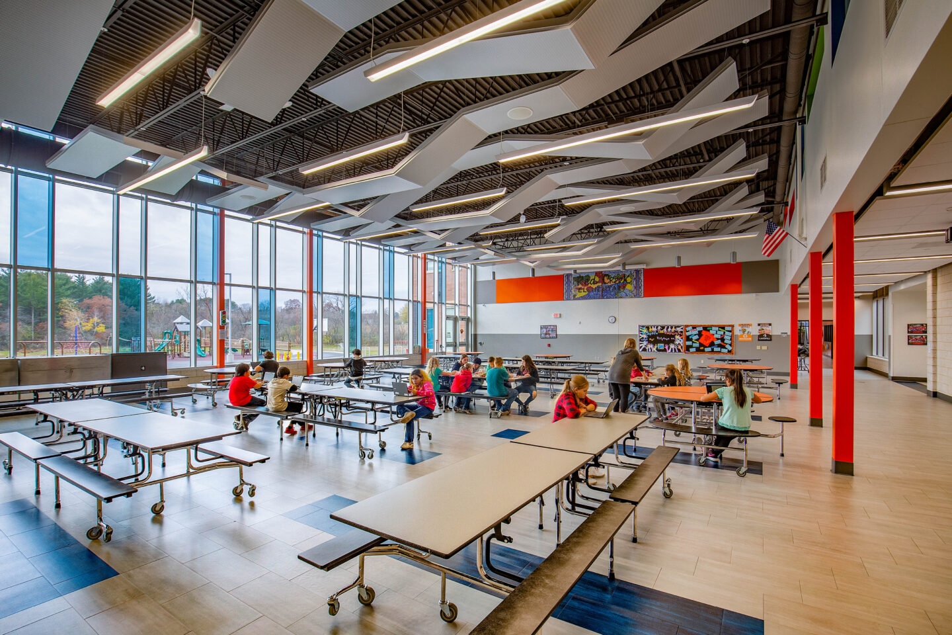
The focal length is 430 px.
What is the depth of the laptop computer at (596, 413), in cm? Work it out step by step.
Edges: (586, 416), (618, 400)
Real span ≈ 38.6 cm
Apparent span = √((618 − 586)² + (416 − 400)²) = 36 px
Distance = focal length × real span / apparent span = 430 × 38.6 / 36 = 461.1 cm
